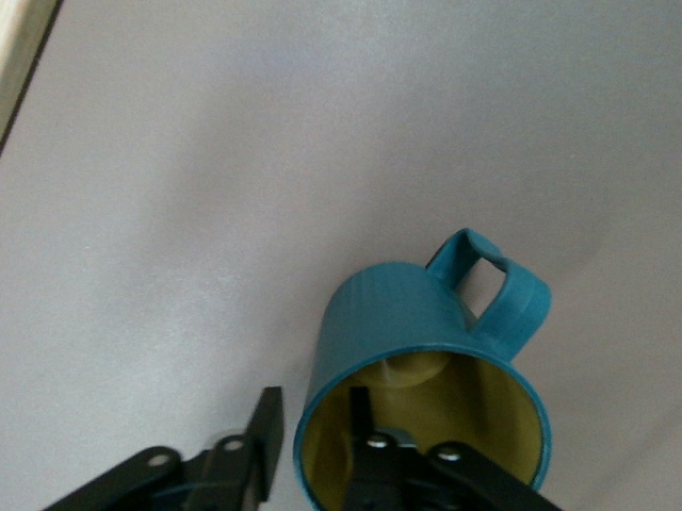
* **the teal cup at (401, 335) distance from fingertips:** 58 mm.
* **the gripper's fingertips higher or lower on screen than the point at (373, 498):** Higher.
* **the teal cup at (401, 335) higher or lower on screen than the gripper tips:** Higher.
